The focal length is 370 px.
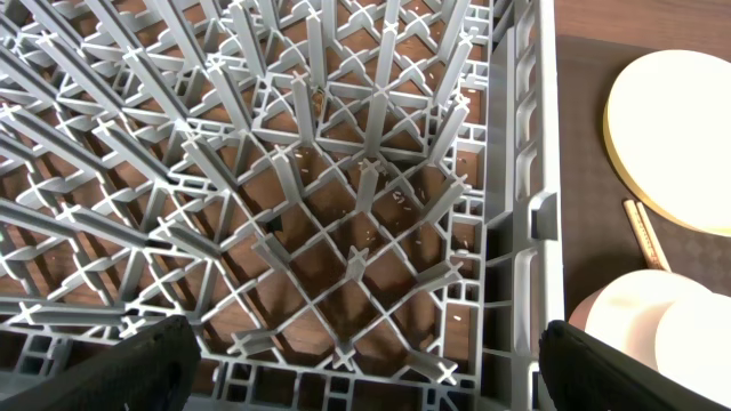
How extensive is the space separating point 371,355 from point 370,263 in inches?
2.63

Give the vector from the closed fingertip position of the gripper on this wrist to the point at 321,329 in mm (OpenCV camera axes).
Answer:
(-33, 56, 176)

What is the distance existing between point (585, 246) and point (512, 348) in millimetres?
134

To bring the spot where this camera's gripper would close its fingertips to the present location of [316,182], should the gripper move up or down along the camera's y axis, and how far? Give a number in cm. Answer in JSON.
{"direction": "up", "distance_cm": 5.3}

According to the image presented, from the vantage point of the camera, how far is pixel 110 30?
0.279 metres

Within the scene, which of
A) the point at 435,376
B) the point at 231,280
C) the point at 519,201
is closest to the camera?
the point at 435,376

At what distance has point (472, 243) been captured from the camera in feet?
0.974

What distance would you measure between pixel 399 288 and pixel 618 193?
21.2cm

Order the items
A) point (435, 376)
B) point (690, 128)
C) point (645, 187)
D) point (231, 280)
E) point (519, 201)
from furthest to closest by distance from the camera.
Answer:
point (690, 128) > point (645, 187) > point (231, 280) > point (519, 201) > point (435, 376)

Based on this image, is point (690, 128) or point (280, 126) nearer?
point (280, 126)

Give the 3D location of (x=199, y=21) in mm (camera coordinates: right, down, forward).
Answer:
(-159, -174, 345)

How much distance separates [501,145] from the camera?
28.9 cm

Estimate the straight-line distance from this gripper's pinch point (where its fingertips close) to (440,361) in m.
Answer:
0.116

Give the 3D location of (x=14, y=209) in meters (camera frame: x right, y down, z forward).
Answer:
(-0.219, 0.002, 0.227)

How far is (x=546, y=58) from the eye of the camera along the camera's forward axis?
0.245 meters

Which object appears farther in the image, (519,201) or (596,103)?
(596,103)

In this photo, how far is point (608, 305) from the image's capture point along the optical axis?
0.240 m

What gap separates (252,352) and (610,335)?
218 millimetres

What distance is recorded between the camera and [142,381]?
7.5 centimetres

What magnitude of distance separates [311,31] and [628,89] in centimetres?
29.2

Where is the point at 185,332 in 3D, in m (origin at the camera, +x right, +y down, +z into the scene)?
(-0.046, 0.032, 0.093)

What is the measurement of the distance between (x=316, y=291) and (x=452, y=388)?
0.118 meters

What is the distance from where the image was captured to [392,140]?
1.040 feet

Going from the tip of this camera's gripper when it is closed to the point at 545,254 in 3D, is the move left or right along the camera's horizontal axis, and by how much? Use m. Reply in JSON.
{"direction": "right", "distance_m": 0.099}

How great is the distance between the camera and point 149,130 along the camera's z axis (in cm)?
29.6

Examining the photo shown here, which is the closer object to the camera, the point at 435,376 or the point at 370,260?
the point at 435,376

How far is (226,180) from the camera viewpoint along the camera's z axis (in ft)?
0.876
